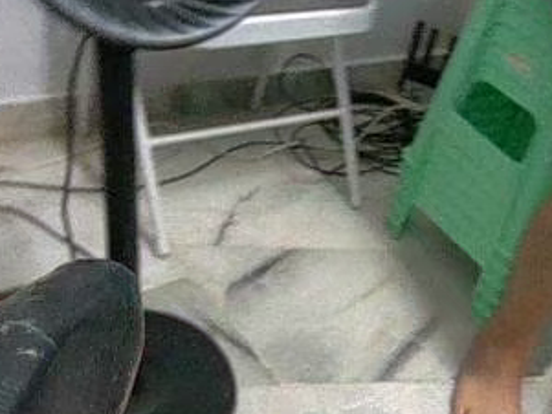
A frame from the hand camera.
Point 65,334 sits 7 cm from the camera.
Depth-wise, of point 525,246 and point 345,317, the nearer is point 525,246.
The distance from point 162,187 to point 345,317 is 42 cm.
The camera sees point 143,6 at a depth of 58 cm.
